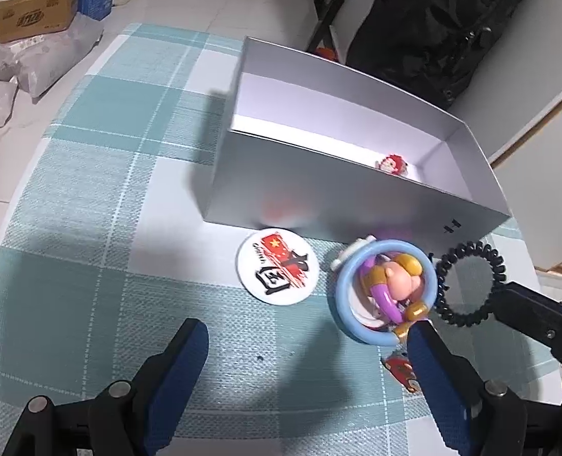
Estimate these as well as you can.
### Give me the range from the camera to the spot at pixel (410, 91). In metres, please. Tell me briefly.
Roughly 0.473 meters from the viewpoint.

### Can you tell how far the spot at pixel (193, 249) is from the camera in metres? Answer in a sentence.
It's about 0.151 meters away.

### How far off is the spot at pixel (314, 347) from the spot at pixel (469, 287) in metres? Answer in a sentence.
My estimate is 0.141 meters.

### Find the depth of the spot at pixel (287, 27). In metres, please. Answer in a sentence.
It's roughly 1.319 meters from the lens.

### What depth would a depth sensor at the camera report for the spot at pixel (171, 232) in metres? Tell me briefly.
About 0.152 meters from the camera.

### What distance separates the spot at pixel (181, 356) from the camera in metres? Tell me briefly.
Depth: 0.089 meters.

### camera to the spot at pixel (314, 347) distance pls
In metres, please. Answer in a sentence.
Its depth is about 0.145 meters.

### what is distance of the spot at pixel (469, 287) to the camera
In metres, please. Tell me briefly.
0.205 meters or so.

